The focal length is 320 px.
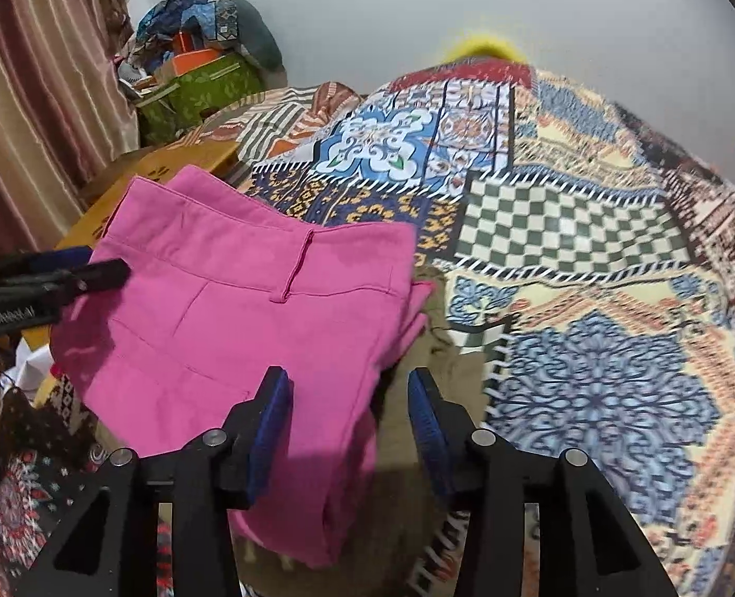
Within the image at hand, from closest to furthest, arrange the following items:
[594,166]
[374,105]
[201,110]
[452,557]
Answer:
1. [452,557]
2. [594,166]
3. [374,105]
4. [201,110]

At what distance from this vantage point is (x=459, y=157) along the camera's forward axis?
1.032 feet

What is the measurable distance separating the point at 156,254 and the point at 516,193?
0.309 meters

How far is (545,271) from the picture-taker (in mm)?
220

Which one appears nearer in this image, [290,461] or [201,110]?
[290,461]

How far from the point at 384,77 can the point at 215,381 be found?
4.461 feet

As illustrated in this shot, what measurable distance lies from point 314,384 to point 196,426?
6.2cm

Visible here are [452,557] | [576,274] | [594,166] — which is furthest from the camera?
[594,166]

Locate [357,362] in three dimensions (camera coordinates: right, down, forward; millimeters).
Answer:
(-4, 26, 129)

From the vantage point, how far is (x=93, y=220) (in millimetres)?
474

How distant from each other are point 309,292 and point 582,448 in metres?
0.150

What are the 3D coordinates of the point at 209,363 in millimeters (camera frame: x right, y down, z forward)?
(-77, 32, 143)

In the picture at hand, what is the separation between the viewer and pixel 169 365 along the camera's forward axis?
14.3 cm

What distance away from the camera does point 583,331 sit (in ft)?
0.499

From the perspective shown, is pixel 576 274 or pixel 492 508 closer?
pixel 492 508

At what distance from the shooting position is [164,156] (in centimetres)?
58.8

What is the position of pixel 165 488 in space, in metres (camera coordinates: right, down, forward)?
(-0.049, 0.047, 0.057)

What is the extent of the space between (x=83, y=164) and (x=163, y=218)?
54.49 inches

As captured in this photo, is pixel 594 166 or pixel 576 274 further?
pixel 594 166

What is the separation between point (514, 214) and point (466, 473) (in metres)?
0.258

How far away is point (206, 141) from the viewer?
0.586 meters

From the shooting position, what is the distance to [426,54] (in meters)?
0.964

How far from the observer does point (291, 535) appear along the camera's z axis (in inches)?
3.49
